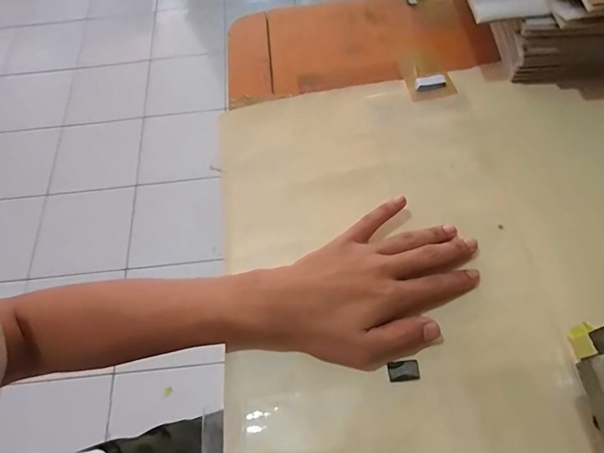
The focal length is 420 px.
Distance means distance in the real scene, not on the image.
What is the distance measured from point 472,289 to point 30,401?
4.180ft

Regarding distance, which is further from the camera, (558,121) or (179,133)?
(179,133)

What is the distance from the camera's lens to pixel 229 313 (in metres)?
0.315

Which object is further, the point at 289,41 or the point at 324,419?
the point at 289,41

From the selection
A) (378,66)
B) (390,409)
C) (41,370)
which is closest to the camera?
(390,409)

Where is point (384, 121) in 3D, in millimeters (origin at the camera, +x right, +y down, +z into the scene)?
(86, -108, 437)

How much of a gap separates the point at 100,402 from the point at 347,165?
43.83 inches

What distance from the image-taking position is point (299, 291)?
0.318m

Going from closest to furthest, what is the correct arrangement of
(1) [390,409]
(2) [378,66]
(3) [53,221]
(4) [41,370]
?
(1) [390,409]
(4) [41,370]
(2) [378,66]
(3) [53,221]

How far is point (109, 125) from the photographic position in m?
1.709

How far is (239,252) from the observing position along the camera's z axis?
1.282 feet

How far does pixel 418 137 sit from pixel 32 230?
5.707 feet

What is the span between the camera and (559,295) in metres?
0.348

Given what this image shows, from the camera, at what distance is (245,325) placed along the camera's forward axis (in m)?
0.317

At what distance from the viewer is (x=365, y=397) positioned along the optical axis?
319 millimetres

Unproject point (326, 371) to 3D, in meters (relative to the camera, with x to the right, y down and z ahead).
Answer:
(0.019, 0.113, 0.329)

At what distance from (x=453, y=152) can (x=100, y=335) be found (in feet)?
1.189

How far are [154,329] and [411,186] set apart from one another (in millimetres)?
259

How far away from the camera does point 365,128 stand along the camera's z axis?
17.10 inches

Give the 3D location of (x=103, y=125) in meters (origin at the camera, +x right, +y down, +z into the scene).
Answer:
(-0.797, -0.408, 1.700)

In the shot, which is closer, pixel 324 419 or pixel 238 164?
pixel 324 419

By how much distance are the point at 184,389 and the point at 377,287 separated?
1.034m

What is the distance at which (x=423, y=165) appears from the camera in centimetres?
41.2
